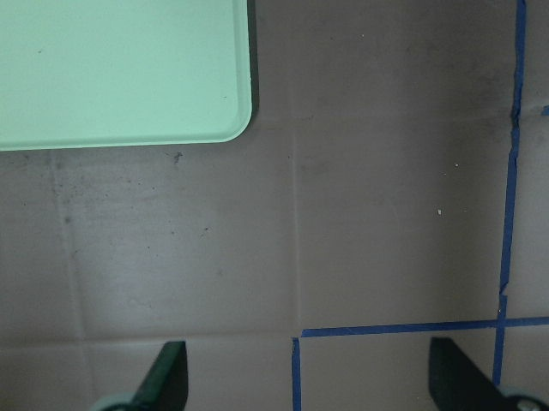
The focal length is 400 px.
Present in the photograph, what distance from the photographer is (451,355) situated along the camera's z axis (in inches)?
5.08

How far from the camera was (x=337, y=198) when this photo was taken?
430mm

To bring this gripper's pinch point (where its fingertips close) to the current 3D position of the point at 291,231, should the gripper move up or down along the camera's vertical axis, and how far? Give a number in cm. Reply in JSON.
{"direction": "up", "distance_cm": 3.1}

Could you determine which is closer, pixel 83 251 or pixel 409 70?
pixel 409 70

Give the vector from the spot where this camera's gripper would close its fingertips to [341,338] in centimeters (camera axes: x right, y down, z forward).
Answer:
(6.5, 9.7, 30.5)

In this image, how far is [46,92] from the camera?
0.398 meters

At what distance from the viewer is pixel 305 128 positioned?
413mm

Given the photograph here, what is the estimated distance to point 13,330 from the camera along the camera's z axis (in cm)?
45.3

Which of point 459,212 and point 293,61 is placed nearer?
point 293,61

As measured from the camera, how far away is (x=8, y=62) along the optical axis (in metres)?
0.391

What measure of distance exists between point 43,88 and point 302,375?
0.422 m

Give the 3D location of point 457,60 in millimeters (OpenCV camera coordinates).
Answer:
(184, -149, 402)

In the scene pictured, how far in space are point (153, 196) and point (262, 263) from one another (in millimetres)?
138

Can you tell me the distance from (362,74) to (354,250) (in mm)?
188

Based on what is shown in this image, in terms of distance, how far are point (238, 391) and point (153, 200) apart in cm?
24.9

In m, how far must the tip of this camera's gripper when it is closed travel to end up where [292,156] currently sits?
0.281

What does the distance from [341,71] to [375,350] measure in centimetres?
31.9

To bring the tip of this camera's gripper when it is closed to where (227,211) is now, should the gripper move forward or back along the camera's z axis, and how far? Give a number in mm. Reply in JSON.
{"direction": "forward", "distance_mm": 269}

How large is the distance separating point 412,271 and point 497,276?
0.100 meters

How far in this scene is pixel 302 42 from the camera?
395 mm

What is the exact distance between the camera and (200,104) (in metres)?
0.405

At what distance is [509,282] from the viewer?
45.5 centimetres

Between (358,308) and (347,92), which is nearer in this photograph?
(347,92)

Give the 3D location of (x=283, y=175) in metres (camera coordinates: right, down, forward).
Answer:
(0.008, -0.034, 0.423)

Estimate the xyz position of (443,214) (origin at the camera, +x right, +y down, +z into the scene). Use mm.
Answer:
(184, 8, 436)
